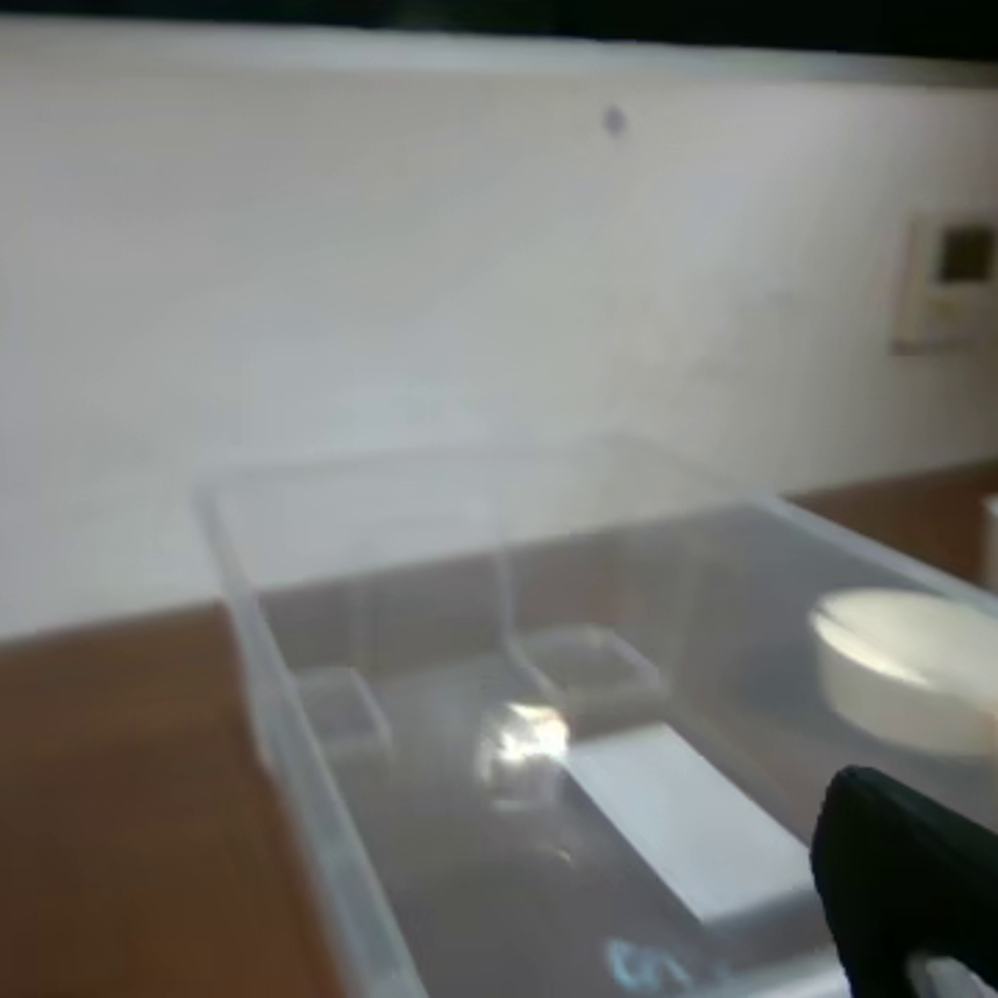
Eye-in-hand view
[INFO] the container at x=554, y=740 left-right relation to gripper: Right
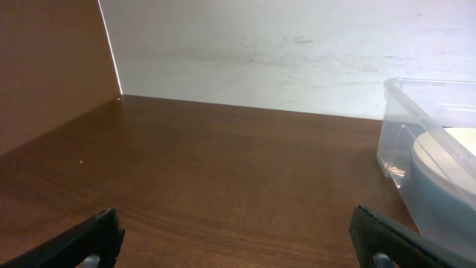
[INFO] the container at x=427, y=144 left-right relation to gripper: Right
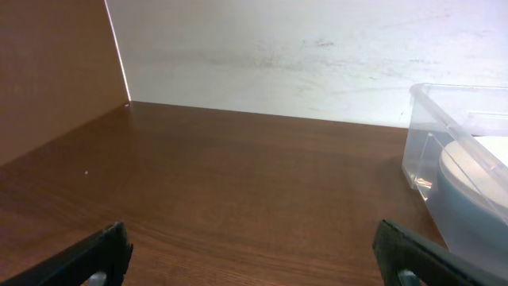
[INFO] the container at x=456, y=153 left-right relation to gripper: Right
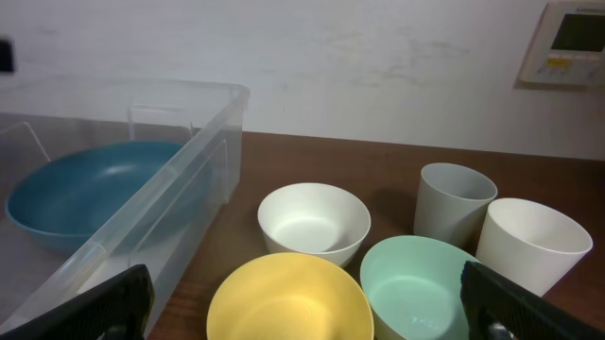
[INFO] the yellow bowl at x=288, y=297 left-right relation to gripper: Left
